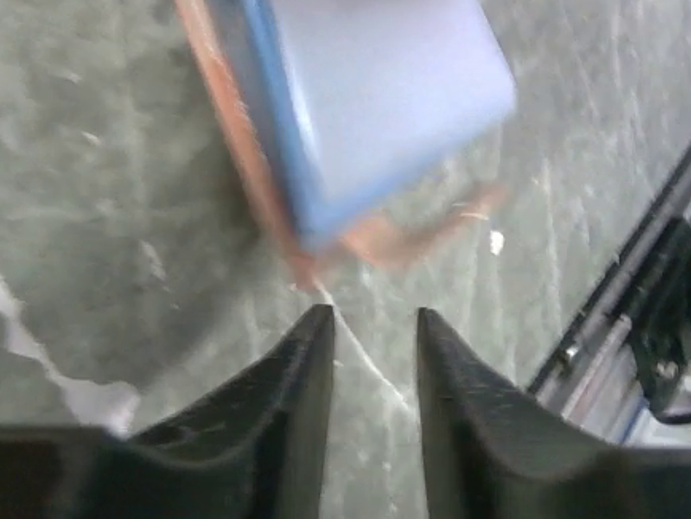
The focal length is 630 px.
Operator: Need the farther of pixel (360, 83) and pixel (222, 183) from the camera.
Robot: pixel (222, 183)
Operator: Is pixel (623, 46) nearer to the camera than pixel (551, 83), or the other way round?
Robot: pixel (551, 83)
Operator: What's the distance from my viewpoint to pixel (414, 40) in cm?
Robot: 15.1cm
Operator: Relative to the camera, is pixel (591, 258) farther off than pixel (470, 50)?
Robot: yes
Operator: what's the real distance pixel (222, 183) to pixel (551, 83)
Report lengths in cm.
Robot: 19.4cm
